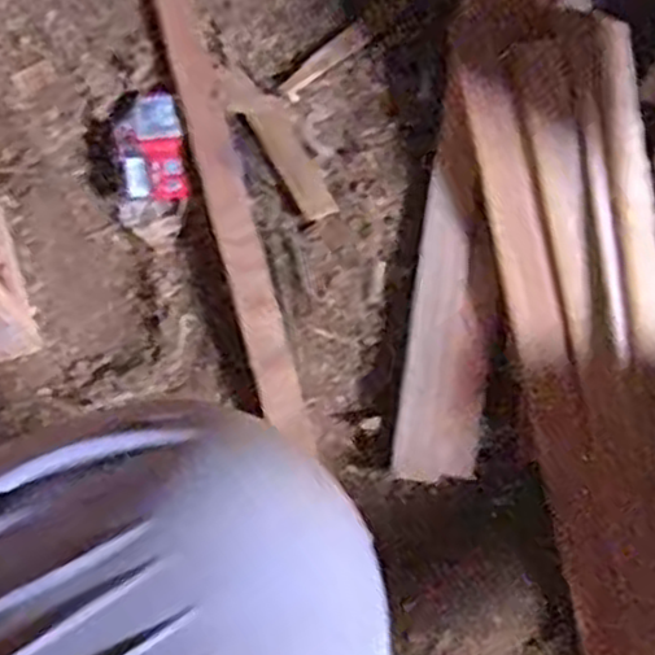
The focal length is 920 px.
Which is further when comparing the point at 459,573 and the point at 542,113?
the point at 542,113

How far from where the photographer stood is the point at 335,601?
377 millimetres

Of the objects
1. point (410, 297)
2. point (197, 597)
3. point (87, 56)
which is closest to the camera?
point (197, 597)

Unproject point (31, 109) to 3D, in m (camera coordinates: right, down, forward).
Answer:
(-0.218, -0.159, 0.725)

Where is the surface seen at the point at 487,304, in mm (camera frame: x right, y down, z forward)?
(112, -15, 643)

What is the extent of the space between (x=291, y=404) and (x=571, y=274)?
0.22 meters

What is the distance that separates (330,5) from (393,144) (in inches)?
4.96

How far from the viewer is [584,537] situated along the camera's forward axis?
1.914 ft

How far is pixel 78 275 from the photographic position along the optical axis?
2.260ft

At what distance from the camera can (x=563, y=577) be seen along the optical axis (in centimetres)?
58.2

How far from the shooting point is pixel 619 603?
1.854 feet

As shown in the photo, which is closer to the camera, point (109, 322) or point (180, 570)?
point (180, 570)

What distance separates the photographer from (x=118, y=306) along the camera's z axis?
2.233 feet

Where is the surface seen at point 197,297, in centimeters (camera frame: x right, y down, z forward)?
(-9.1, -1.9, 67.1)

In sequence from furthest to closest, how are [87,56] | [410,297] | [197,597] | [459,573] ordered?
[87,56] > [410,297] > [459,573] > [197,597]

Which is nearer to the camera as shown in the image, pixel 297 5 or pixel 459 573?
pixel 459 573

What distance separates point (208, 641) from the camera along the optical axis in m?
0.34

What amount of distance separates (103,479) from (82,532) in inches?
0.88

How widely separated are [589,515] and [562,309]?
14.4 cm

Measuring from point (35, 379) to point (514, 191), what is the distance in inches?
14.35

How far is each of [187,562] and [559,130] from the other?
0.46m

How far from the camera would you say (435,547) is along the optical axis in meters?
0.60

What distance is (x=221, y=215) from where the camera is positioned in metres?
0.68
